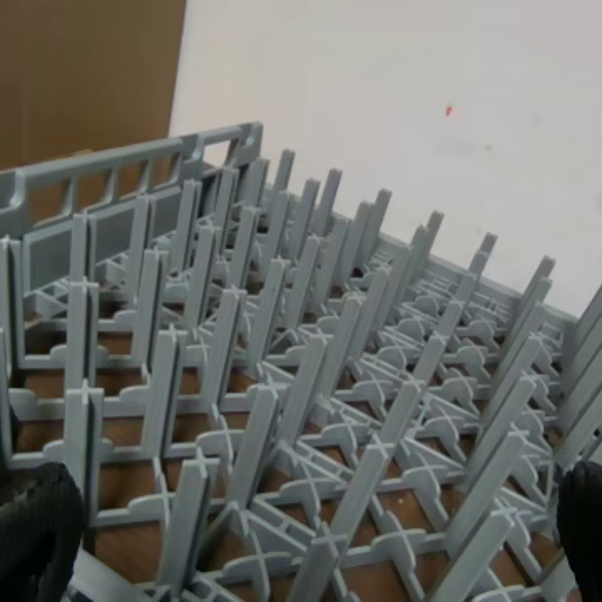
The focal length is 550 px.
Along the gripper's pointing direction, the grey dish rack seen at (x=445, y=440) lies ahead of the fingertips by 21.0 cm.
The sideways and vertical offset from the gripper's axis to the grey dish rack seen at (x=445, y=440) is 8.7 cm to the right and 16.7 cm down.
